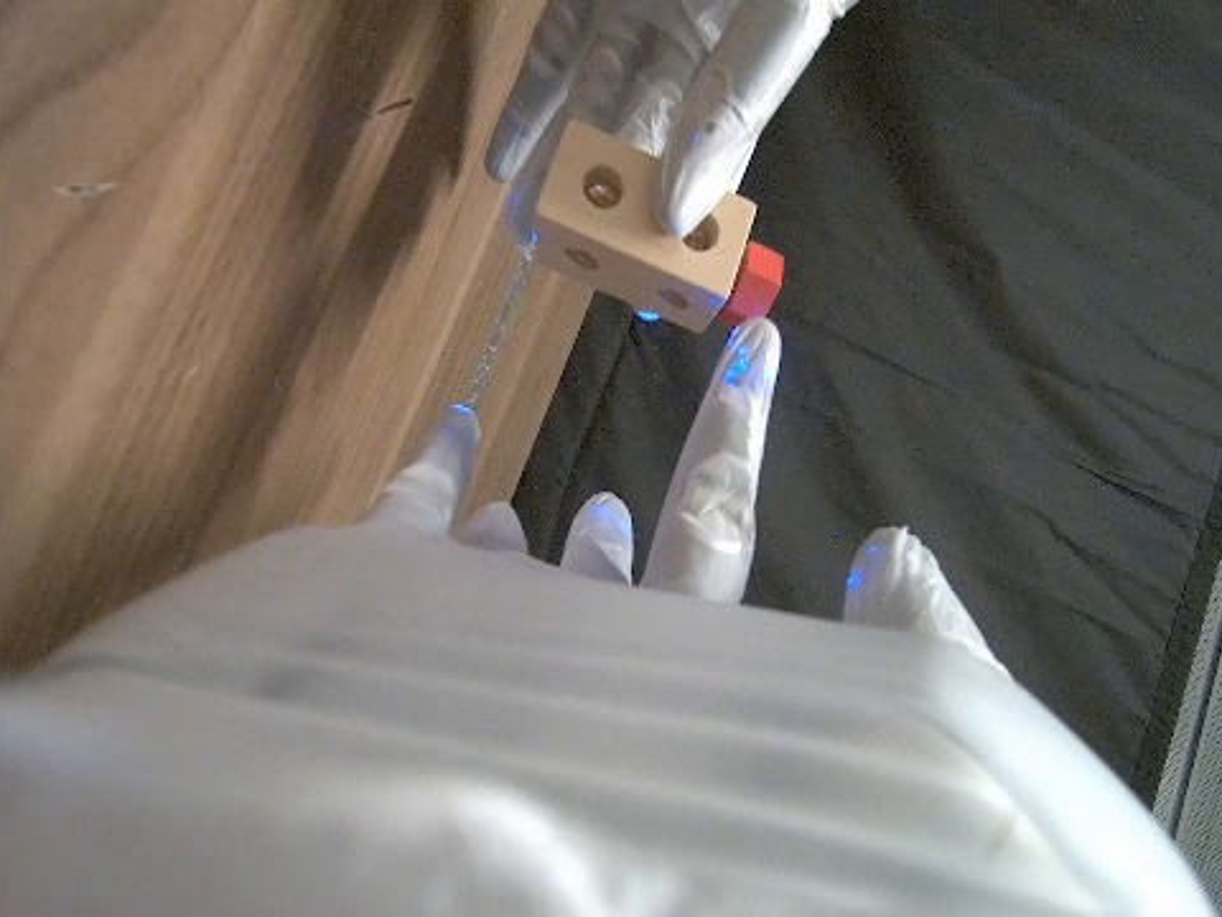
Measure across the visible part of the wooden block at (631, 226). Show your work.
Actual size ≈ 6.0 cm
Edges: (545, 186), (734, 275)
Size in the image = sqrt((734 - 545)^2 + (275 - 186)^2) = 209 px
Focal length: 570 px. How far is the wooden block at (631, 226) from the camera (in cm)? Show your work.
Depth = focal length * actual size / size in the image = 570 * 6.0 / 209 = 16.4 cm
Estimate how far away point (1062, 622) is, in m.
0.679
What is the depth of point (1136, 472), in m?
0.701
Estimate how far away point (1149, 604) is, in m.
0.687
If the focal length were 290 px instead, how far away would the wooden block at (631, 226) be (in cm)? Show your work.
Depth = focal length * actual size / size in the image = 290 * 6.0 / 209 = 8.3 cm
